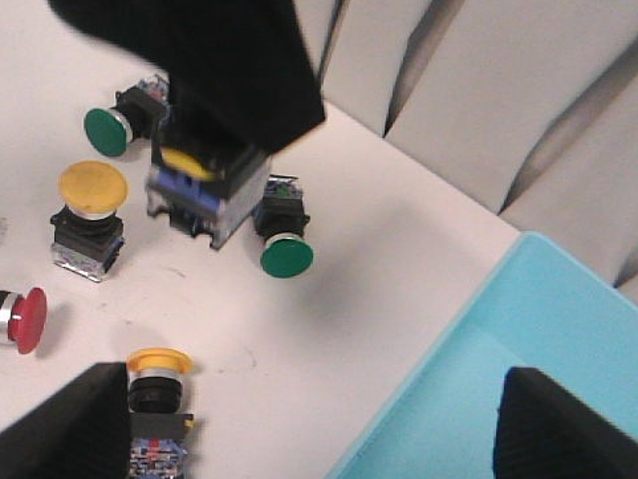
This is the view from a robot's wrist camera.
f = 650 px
Which is more close to camera, point (x=113, y=325) or point (x=273, y=129)?
Point (x=273, y=129).
Could you work out the distance between point (x=113, y=325) and point (x=447, y=98)?
31.6 centimeters.
Compare the depth of point (x=159, y=376) and point (x=447, y=98); which is closer to the camera?
Point (x=159, y=376).
